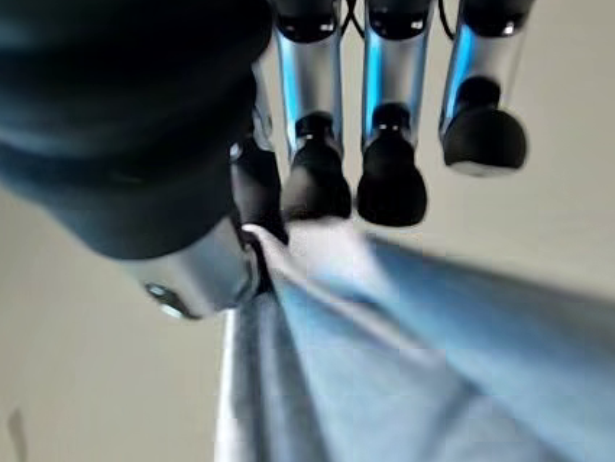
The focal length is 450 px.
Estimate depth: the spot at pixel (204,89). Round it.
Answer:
6 centimeters
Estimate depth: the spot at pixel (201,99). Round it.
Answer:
6 centimeters
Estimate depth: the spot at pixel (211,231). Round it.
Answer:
9 centimeters
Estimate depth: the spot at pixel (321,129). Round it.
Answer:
15 centimeters
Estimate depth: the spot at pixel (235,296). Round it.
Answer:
11 centimeters
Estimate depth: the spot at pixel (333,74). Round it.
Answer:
14 centimeters
